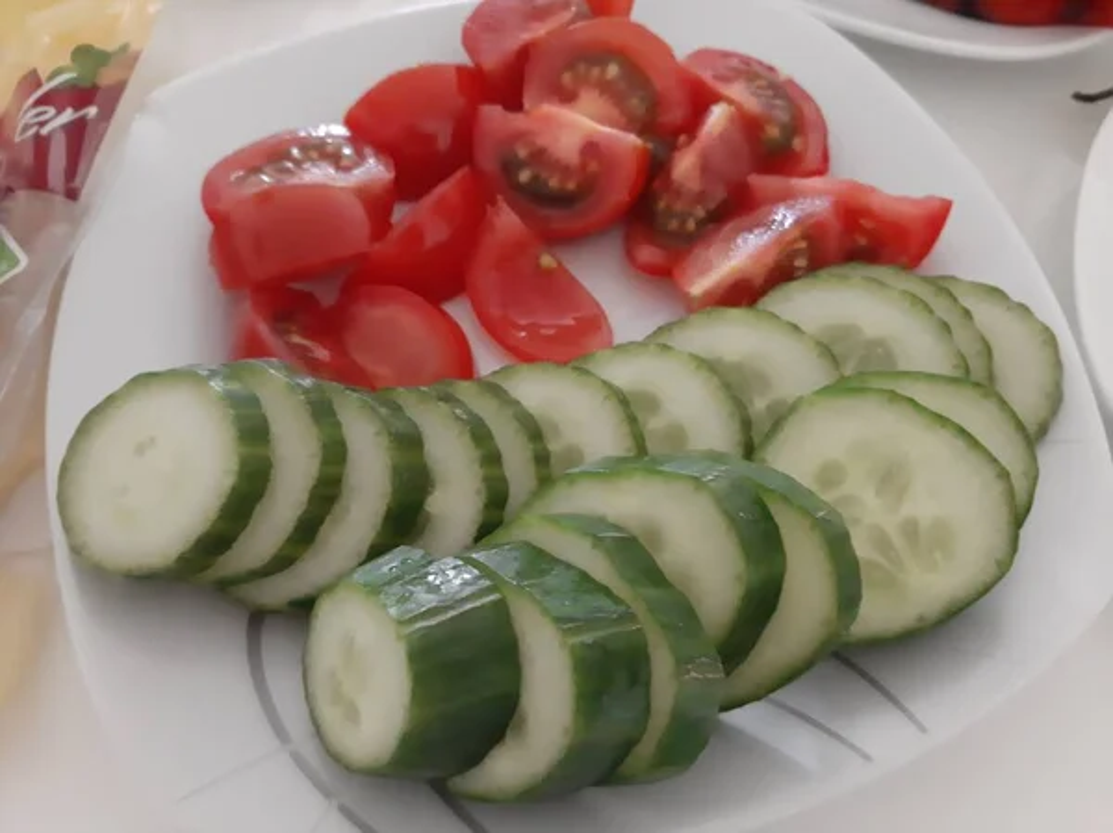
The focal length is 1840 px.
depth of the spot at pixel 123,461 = 0.315 meters
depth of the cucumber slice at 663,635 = 0.288 meters
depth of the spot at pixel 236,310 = 0.374 meters
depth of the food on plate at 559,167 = 0.400 meters
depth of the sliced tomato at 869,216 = 0.392 meters
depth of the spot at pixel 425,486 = 0.319 meters
